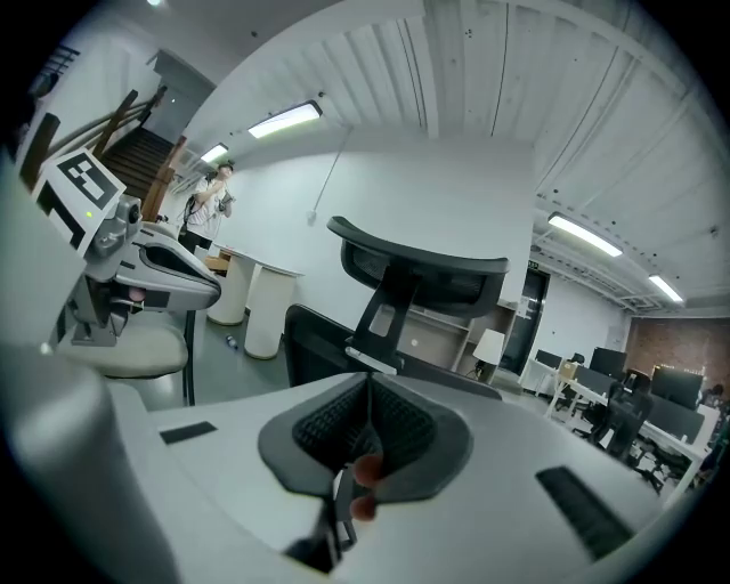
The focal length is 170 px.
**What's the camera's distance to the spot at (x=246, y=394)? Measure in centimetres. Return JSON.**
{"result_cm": 81.1}

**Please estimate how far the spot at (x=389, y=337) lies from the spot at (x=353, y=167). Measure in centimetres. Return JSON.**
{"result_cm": 185.5}

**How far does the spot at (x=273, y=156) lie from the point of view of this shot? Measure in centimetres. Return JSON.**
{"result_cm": 207.7}

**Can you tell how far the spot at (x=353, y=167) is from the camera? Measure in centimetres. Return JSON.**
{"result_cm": 152.5}

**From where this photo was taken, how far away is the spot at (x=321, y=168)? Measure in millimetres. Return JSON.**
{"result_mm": 1672}

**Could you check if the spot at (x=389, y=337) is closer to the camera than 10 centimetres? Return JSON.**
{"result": false}

